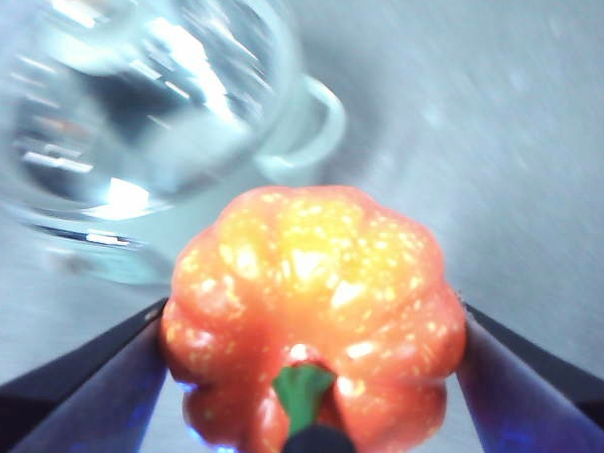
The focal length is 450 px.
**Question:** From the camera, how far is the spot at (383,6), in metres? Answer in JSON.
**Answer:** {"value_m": 0.50}

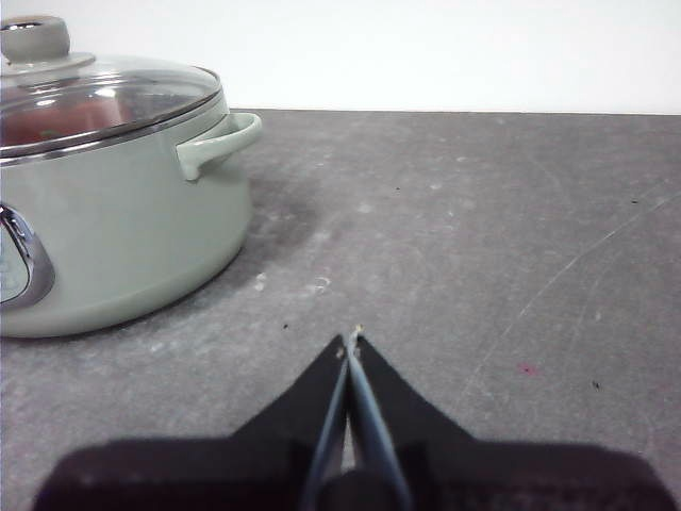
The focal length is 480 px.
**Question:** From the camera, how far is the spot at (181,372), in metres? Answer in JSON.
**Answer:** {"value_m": 0.30}

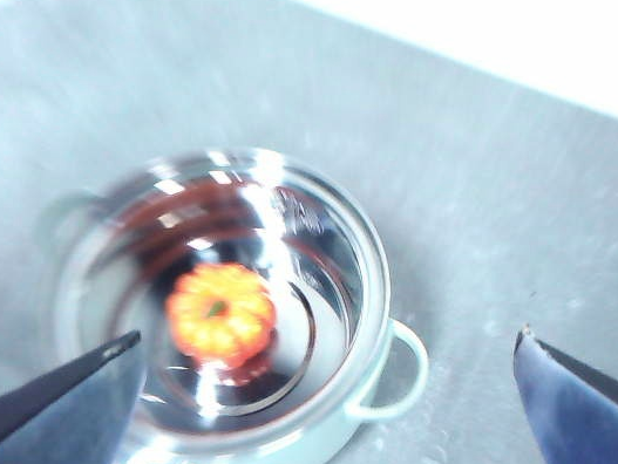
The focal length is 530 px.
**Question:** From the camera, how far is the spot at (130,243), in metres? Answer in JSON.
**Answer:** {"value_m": 0.42}

